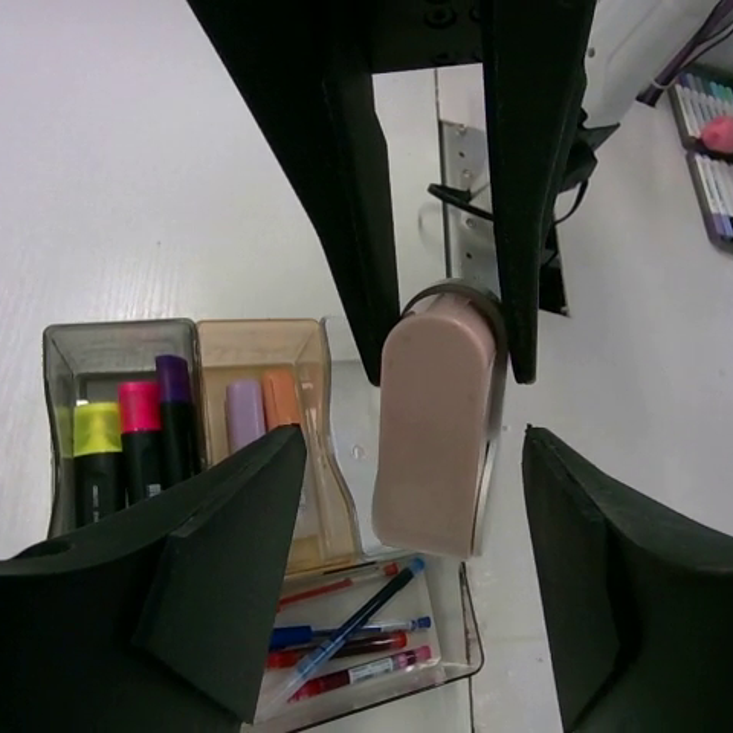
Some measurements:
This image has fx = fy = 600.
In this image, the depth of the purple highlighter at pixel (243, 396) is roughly 408 millimeters.
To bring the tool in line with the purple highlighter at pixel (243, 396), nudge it left.
